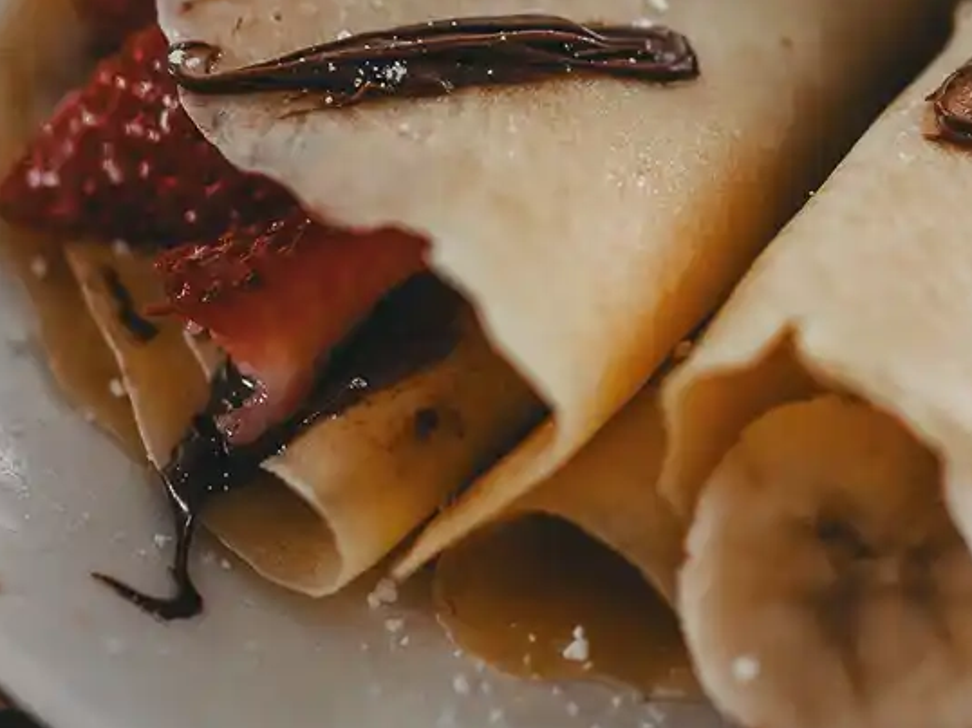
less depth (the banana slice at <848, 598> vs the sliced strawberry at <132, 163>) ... banana slice
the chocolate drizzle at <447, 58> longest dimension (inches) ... 1.9
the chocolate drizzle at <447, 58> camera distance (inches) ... 10.4
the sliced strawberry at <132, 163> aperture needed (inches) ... 1.1
